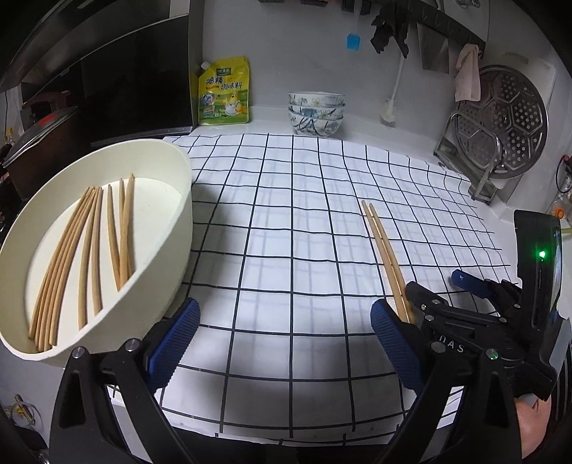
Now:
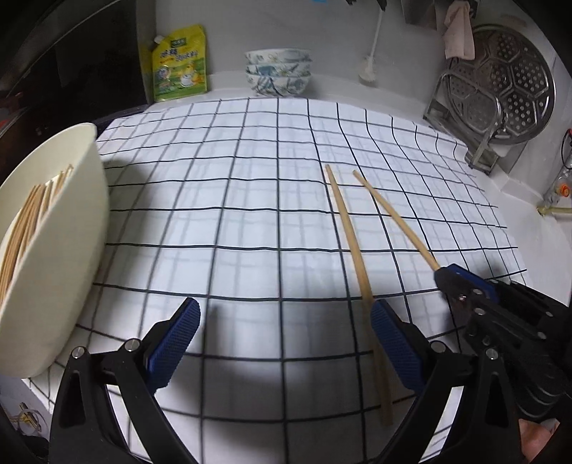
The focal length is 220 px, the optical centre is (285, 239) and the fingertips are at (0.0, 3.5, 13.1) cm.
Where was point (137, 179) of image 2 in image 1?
[207, 198]
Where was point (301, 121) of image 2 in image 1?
[337, 160]
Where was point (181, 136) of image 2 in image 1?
[239, 164]
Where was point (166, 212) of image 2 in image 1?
[244, 229]
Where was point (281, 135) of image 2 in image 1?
[324, 172]
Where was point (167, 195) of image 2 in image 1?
[242, 216]
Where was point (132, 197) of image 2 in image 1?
[208, 214]
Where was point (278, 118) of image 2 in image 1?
[319, 157]
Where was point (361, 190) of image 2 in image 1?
[387, 221]
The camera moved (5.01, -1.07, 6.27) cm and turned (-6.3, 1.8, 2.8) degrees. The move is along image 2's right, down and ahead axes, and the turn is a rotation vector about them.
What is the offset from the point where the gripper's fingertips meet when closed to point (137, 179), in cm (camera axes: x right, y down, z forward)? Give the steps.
Same point in image 1: (207, 198)
Lens distortion: too large to triangulate
Depth by eye ≈ 19.4 cm
Right of the camera ≈ -16.2 cm
Down from the camera ≈ -6.6 cm
From the fingertips = (right, down, depth) − fingertips = (-16.2, -6.6, 19.4) − (0.0, 3.5, 13.1) = (-16.2, -10.1, 6.3) cm
Between the fingers? no
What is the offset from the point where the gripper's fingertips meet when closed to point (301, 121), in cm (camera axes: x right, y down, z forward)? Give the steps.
Same point in image 1: (337, 160)
Lens distortion: too large to triangulate
Depth by eye ≈ 28.3 cm
Right of the camera ≈ 2.2 cm
Down from the camera ≈ -17.0 cm
From the fingertips = (right, down, depth) − fingertips = (2.2, -17.0, 28.3) − (0.0, 3.5, 13.1) = (2.2, -20.5, 15.2) cm
Between the fingers? no
